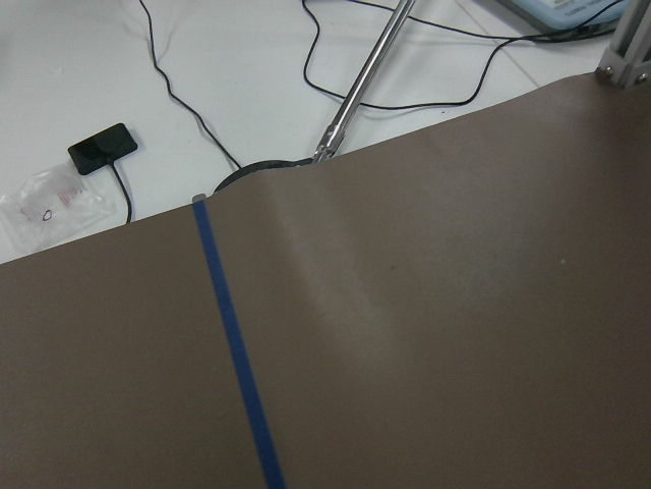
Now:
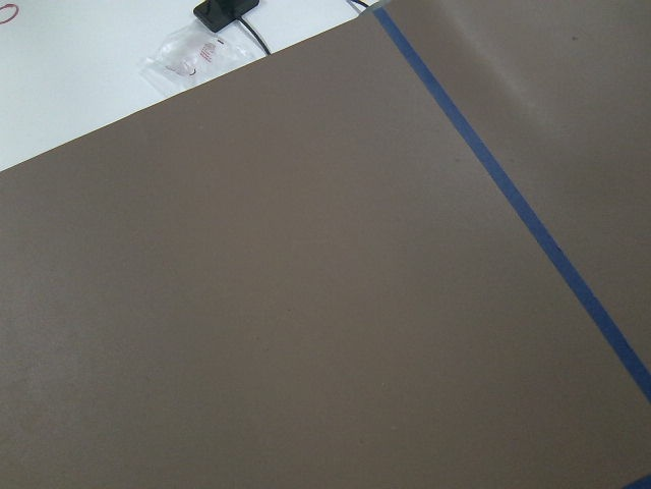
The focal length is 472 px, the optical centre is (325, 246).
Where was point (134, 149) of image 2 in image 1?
out of view
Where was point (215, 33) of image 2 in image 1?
[83, 175]
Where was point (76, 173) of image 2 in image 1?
out of view
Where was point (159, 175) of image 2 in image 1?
out of view
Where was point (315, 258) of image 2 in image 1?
out of view
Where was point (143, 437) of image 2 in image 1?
out of view
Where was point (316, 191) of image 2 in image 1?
[55, 436]
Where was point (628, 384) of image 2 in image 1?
out of view
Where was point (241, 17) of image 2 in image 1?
[113, 163]
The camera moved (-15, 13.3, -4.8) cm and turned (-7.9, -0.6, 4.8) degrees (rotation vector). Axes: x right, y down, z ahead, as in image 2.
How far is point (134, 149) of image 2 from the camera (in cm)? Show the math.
In image 1: out of view, so can't triangulate
Depth ≈ 39.8 cm
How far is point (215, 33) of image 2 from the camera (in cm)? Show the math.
In image 1: (83, 175)
Lens distortion: small
Corrected for the turn = (83, 175) rotated by (7.9, 0.6, -4.8) degrees = (75, 128)
Parallax in x = 75 - 215 = -140 px
Pixels from centre = 75 - 325 = -250 px
Depth = (focal length * move right - pixels from centre * move ahead) / parallax = (472 * (-15) - (-250) * (-4.8)) / (-140) = (-7080 - 1200) / (-140) = -8280 / (-140) = 59.1 cm
